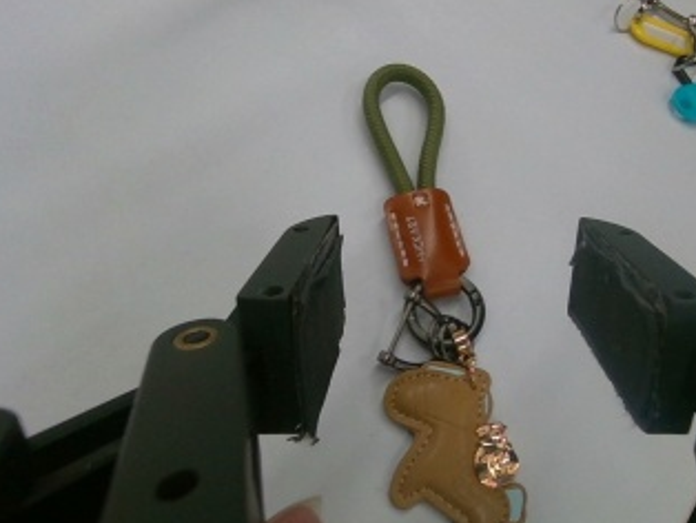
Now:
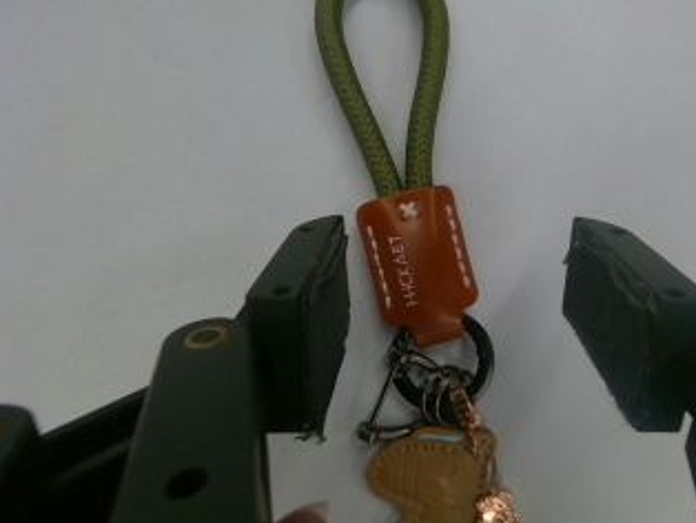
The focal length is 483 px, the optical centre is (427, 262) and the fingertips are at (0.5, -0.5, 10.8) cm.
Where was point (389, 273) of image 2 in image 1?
[406, 242]
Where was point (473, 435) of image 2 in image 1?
[472, 371]
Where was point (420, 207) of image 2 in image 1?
[428, 200]
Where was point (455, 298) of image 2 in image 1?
[454, 263]
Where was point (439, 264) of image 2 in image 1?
[442, 237]
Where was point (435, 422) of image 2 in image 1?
[441, 357]
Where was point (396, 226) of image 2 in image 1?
[412, 210]
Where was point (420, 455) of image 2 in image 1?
[428, 381]
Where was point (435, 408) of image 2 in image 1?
[441, 346]
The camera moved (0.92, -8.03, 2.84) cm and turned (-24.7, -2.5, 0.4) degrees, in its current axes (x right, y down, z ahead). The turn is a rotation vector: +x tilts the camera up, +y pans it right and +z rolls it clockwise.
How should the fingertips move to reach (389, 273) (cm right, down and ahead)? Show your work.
Match in image 1: (406, 242)
Lens distortion: small
Without the rotation = (406, 242) rotated by (24.7, 2.5, -0.4) degrees = (425, 15)
Parallax in y = 15 - 273 = -258 px
Pixels from centre = 15 - 262 = -247 px
Depth = (focal length * move down - pixels from centre * move ahead) / parallax = (483 * (-8.03) - (-247) * 2.84) / (-258) = (-3878.49 - (-701.48)) / (-258) = -3177.01 / (-258) = 12.3 cm
Right of the camera = (x - centre x) * depth / focal length = (389 - 427) * 12.3 / 483 = -1.0 cm
Down from the camera = (y - centre y) * depth / focal length = (273 - 262) * 12.3 / 483 = 0.3 cm
Offset = (right, down, depth) - fingertips = (-1.0, 0.3, 12.3) - (0.5, -0.5, 10.8) = (-1.5, 0.8, 1.5) cm
Between the fingers? maybe
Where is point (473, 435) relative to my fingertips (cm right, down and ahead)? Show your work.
Match in image 1: (472, 371)
Lens distortion: small
Without the rotation = (472, 371) rotated by (24.7, 2.5, -0.4) degrees = (494, 159)
Parallax in y = 159 - 435 = -276 px
Pixels from centre = 159 - 262 = -103 px
Depth = (focal length * move down - pixels from centre * move ahead) / parallax = (483 * (-8.03) - (-103) * 2.84) / (-276) = (-3878.49 - (-292.52)) / (-276) = -3585.97 / (-276) = 13.0 cm
Right of the camera = (x - centre x) * depth / focal length = (473 - 427) * 13.0 / 483 = 1.2 cm
Down from the camera = (y - centre y) * depth / focal length = (435 - 262) * 13.0 / 483 = 4.7 cm
Offset = (right, down, depth) - fingertips = (1.2, 4.7, 13.0) - (0.5, -0.5, 10.8) = (0.7, 5.2, 2.2) cm
Between the fingers? no
